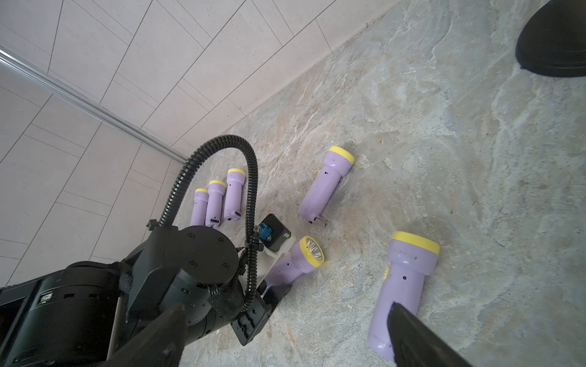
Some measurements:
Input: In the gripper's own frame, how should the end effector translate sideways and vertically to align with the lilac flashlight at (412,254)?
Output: To line the gripper up with the lilac flashlight at (412,254) in its own frame, it should move 5.1 in to the right and 2.3 in down.
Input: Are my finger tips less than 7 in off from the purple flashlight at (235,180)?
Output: no
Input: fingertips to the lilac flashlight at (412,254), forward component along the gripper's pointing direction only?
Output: Approximately 4.0 in.
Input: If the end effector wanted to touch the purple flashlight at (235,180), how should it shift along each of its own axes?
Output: Go 5.0 in to the left, 4.4 in down and 16.3 in forward.
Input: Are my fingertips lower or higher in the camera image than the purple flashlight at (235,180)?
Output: The fingertips are lower in the camera image.
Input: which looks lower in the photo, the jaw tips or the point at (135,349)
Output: In the photo, the point at (135,349) appears lower than the jaw tips.
